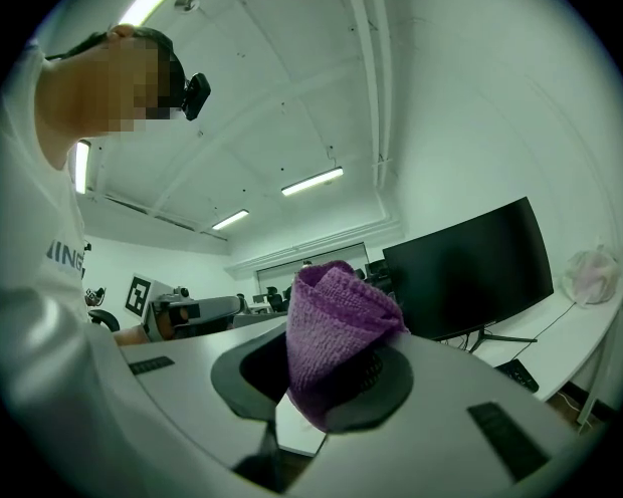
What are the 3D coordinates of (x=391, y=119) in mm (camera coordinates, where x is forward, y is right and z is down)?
(1864, 1329, -2149)

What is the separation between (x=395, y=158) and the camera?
8.151ft

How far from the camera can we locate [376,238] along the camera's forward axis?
3736mm

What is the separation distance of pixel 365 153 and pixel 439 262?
3255 mm

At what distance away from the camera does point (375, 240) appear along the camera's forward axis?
3743mm

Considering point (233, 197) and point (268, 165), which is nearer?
point (268, 165)

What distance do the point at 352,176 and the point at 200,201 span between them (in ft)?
12.751

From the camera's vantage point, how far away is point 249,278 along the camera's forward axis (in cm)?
507.5

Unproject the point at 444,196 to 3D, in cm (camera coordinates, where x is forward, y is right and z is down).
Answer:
(144.7, 164.8, -64.1)

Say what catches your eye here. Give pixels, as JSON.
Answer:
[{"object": "cloth", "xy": [337, 323]}]

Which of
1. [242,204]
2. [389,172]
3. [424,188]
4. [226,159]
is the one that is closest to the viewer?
[424,188]

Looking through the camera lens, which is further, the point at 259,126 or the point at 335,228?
the point at 335,228

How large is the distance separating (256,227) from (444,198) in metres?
4.952

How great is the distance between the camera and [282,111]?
5.639 ft

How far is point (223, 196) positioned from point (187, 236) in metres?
1.998

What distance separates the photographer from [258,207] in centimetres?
408.5

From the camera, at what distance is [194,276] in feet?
12.600

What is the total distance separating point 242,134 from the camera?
1963mm
